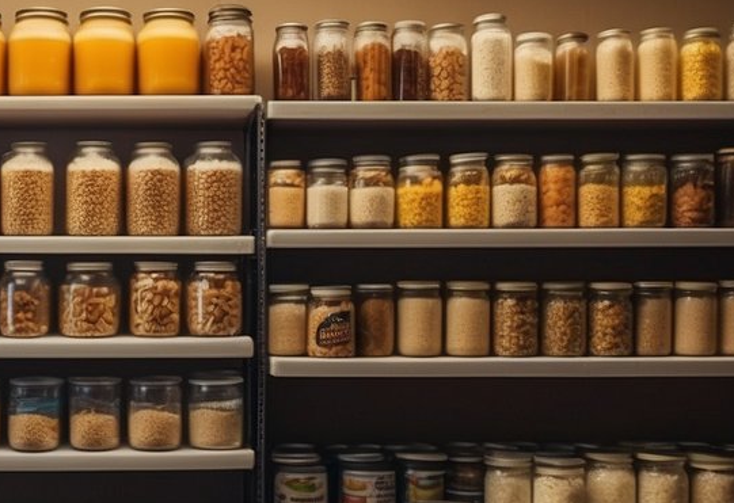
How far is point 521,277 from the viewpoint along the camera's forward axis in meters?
2.31

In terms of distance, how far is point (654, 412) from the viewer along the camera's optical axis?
2.40m

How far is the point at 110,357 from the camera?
1.84 m

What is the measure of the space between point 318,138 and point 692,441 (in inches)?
48.6

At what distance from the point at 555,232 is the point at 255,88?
0.76m

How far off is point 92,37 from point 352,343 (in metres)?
0.89

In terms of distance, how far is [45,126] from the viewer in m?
2.03

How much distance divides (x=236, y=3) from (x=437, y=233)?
2.63 feet

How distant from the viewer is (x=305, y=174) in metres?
1.96

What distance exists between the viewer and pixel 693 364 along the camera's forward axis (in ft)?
6.72

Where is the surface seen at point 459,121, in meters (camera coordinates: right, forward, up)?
(0.20, 2.04, 0.30)

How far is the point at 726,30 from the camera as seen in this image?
2.44 m

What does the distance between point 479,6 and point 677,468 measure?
1207 mm

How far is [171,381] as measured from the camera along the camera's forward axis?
1867 millimetres

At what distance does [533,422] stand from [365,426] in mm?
435

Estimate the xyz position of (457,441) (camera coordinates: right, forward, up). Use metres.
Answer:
(0.22, 2.30, -0.49)

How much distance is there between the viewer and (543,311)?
6.78 ft

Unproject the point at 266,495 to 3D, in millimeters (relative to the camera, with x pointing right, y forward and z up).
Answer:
(-234, 1963, -562)
